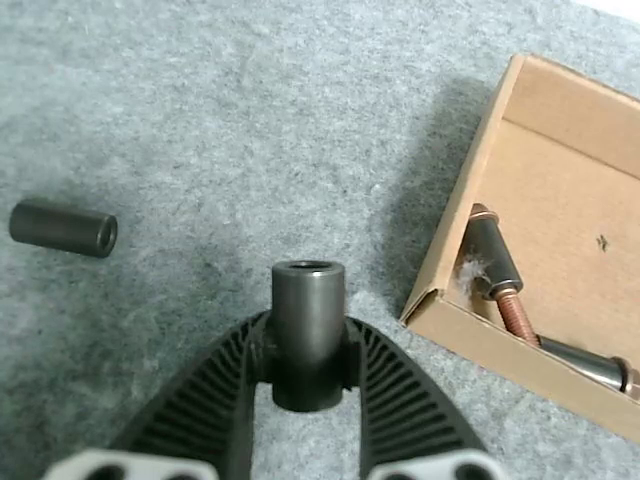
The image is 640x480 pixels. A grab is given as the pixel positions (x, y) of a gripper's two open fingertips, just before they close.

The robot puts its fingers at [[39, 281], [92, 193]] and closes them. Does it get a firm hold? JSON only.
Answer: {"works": true}

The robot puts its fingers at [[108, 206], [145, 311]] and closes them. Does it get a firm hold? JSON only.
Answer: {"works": false, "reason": "slips"}

